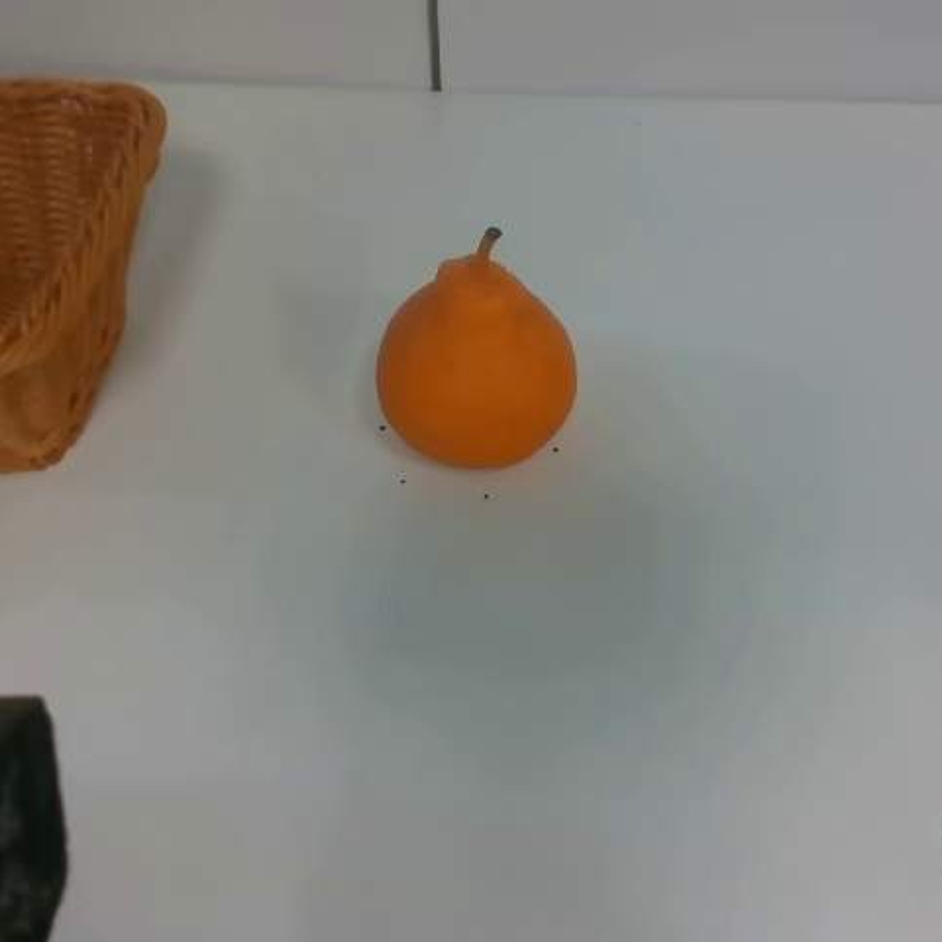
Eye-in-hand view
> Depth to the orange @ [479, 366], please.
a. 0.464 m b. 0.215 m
a.
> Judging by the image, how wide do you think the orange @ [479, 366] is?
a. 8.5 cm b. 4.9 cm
a.
